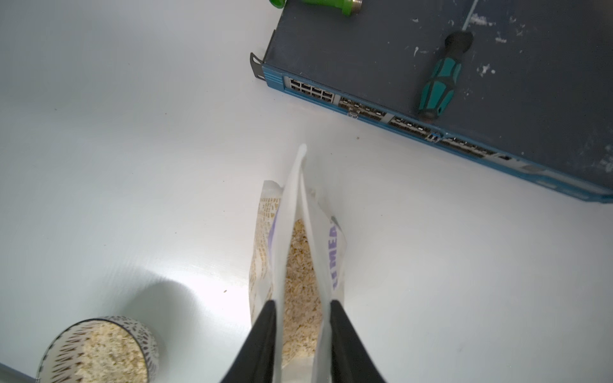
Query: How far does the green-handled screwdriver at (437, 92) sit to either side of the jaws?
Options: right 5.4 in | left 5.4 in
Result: right 5.4 in
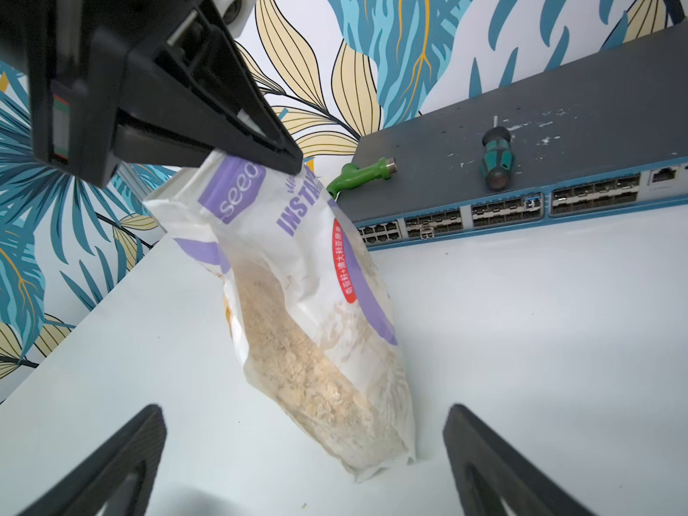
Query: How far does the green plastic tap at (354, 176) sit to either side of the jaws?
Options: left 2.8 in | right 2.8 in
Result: right 2.8 in
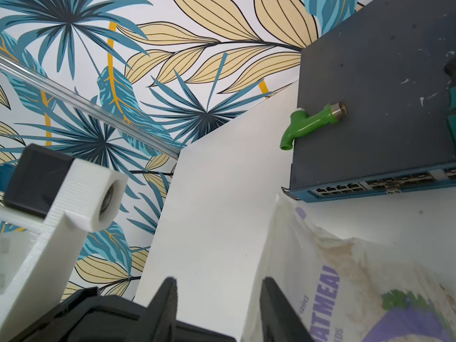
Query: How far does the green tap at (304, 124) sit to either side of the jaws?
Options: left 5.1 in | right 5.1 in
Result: right 5.1 in
